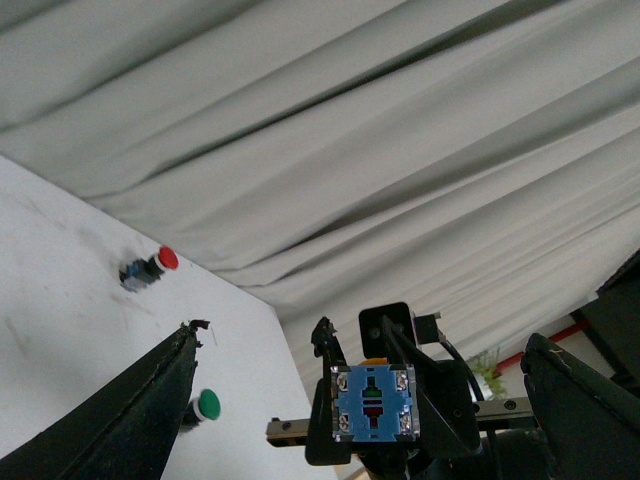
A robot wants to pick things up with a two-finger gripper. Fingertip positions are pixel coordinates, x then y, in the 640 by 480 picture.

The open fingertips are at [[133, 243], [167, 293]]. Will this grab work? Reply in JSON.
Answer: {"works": true}

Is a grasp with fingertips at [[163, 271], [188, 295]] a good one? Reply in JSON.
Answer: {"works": false, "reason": "finger_hits_object"}

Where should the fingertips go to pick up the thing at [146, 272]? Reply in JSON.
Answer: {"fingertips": [[142, 250], [164, 283]]}

